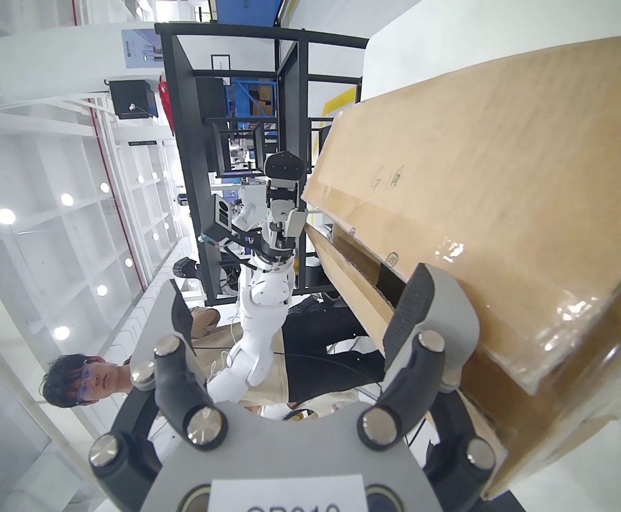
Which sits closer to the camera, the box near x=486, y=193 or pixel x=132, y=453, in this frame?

pixel x=132, y=453

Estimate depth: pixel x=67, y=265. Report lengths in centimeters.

320.3

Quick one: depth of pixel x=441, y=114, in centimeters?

13.2

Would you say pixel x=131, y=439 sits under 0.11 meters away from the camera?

yes

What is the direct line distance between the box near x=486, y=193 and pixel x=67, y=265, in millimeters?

4647

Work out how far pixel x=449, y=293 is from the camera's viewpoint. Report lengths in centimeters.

8.1

